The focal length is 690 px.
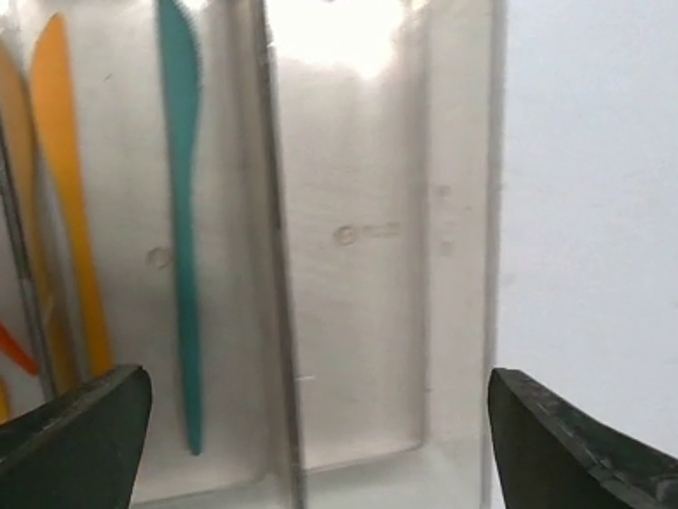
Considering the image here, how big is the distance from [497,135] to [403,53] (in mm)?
56

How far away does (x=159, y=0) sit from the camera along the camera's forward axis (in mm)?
253

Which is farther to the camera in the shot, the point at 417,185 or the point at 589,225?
the point at 589,225

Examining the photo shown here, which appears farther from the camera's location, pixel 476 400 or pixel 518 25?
pixel 476 400

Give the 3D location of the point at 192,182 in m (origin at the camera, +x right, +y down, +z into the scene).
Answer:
(-0.057, -0.028, 0.272)

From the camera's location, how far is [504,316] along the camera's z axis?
328mm

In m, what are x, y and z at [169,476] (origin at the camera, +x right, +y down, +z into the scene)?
(-0.076, 0.100, 0.300)

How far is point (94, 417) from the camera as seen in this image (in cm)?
11.8

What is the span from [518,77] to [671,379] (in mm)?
190

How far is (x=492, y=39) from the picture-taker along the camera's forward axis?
0.959ft

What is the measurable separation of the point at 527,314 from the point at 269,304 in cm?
12.7

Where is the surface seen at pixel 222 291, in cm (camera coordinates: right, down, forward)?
(-4.9, 1.6, 28.6)

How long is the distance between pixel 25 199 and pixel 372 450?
18.9cm

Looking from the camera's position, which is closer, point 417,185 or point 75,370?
point 75,370

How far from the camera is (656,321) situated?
0.354 meters

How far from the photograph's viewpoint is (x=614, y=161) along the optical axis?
1.061 ft

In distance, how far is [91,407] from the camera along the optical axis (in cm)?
11.6

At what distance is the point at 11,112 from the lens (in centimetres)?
24.8

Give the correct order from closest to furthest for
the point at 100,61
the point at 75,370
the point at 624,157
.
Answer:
the point at 100,61, the point at 75,370, the point at 624,157

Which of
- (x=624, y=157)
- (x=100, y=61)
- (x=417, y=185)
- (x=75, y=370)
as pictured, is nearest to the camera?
(x=100, y=61)

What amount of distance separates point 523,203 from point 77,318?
20.0 centimetres

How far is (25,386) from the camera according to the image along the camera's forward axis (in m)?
0.272

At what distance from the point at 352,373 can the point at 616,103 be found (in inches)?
6.77
